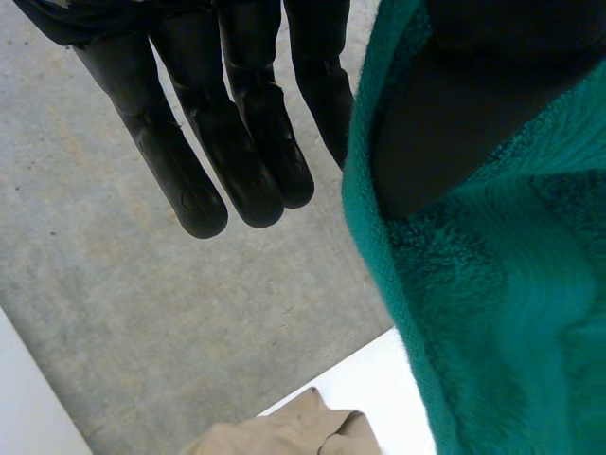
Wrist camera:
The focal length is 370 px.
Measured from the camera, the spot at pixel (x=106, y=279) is 65 cm away.
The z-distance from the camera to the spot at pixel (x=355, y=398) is 58 cm.
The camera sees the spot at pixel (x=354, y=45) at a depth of 75 cm.
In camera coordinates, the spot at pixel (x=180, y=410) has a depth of 67 cm.
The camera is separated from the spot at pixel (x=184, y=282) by 68 cm.
